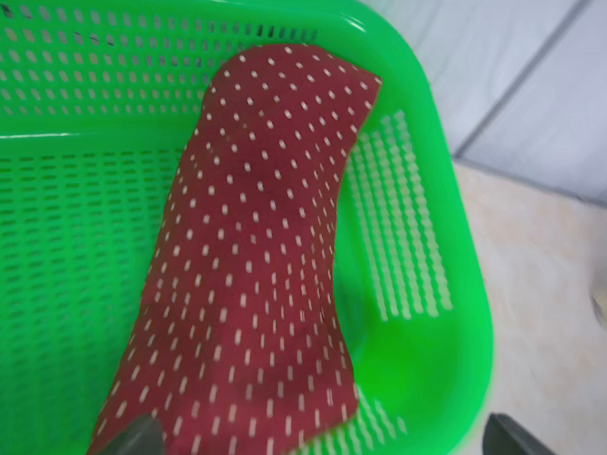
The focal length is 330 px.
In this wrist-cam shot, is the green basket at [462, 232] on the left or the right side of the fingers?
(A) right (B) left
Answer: A
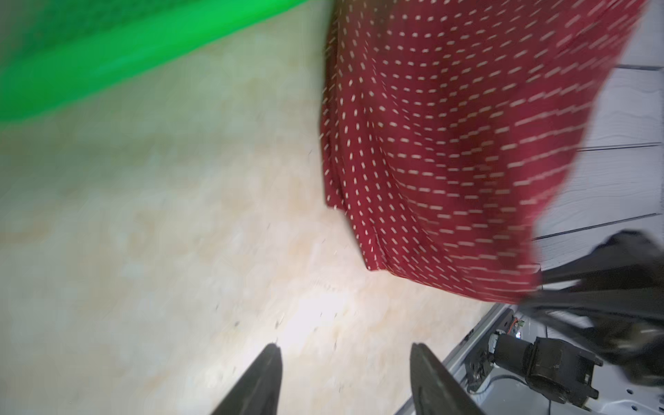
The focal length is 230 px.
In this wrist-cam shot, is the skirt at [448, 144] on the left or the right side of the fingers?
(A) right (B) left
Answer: A
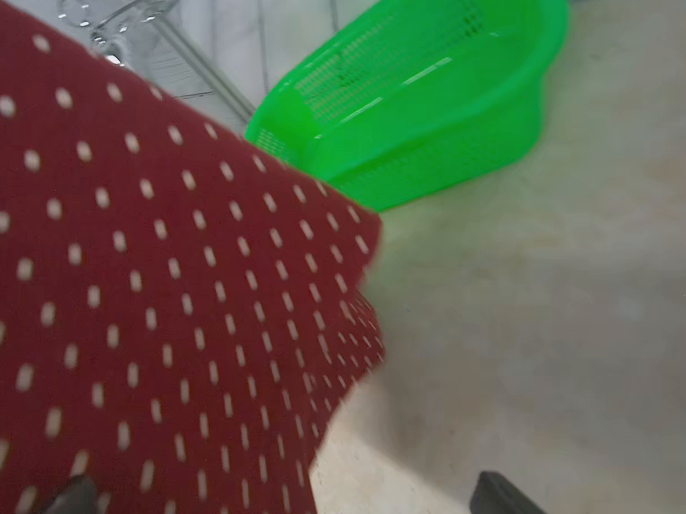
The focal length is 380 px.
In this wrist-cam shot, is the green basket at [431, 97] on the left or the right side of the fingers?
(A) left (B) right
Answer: B
